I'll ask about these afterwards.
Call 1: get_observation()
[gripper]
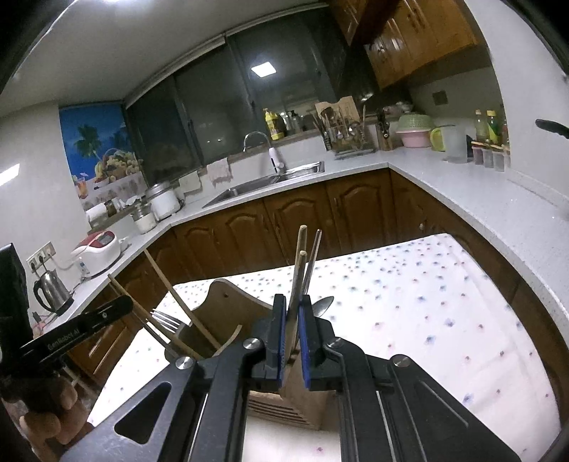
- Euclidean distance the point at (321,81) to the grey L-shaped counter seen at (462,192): 148 cm.
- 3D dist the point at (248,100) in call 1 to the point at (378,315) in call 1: 185 cm.
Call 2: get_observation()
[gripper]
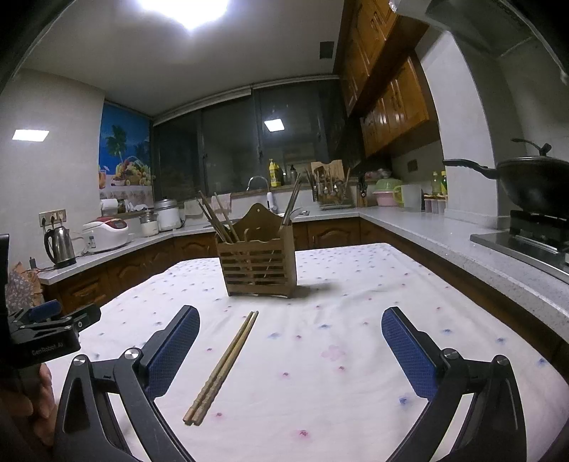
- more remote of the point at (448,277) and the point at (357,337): The point at (448,277).
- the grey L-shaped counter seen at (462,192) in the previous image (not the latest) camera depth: 45 cm.
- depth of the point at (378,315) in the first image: 31 cm.
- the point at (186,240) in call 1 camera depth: 138 cm.
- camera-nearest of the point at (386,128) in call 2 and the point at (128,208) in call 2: The point at (386,128) in call 2.
